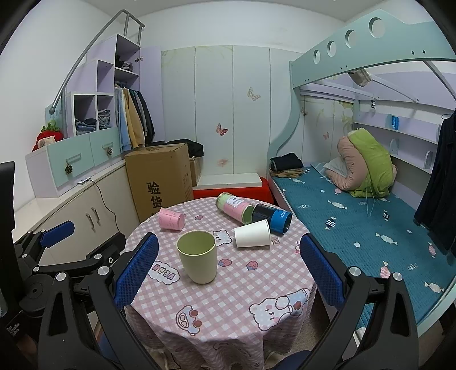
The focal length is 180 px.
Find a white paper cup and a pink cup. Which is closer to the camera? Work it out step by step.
White paper cup: at (253, 234), depth ≈ 42.6 cm
Pink cup: at (171, 218), depth ≈ 50.7 cm
Comparison: 42.6 < 50.7
Closer to the camera: white paper cup
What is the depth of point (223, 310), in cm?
27.7
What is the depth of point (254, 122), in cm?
176.7
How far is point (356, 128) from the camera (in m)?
1.66
